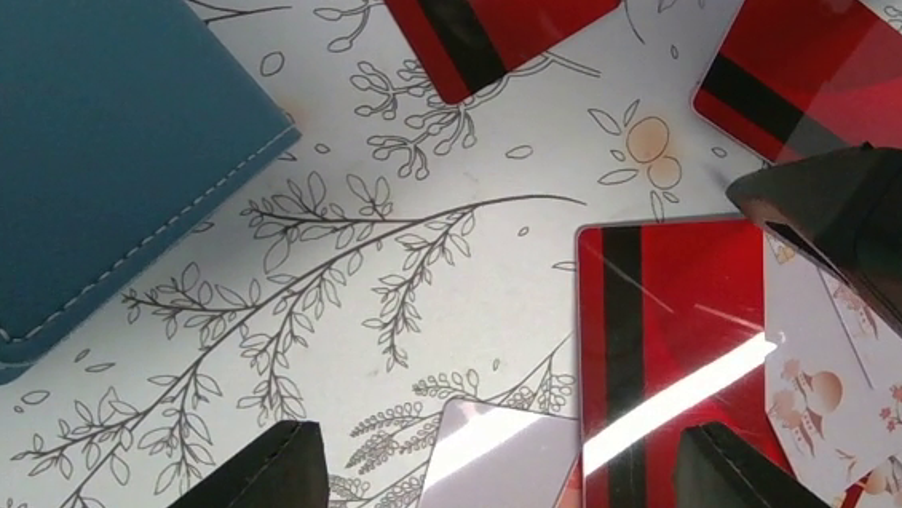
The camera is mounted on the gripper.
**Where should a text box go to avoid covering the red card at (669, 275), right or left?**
left

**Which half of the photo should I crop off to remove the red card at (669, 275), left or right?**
right

